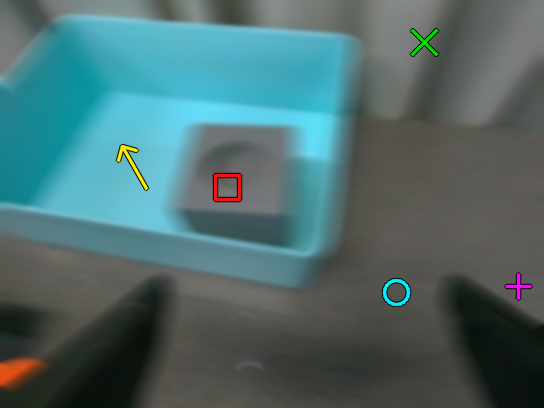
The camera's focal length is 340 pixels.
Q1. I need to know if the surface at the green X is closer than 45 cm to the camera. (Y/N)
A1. Y.

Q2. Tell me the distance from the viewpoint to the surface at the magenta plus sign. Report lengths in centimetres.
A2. About 29.7 cm from the camera.

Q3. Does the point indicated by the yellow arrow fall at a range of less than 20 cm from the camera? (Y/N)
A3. N.

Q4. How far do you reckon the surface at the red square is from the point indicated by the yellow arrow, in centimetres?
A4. About 19.5 cm, straight-line.

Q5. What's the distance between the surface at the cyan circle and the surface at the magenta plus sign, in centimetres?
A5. About 10.8 cm.

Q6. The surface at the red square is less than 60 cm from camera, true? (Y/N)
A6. Y.

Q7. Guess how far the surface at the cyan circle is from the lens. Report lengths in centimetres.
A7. The camera is 29.9 cm from the surface at the cyan circle.

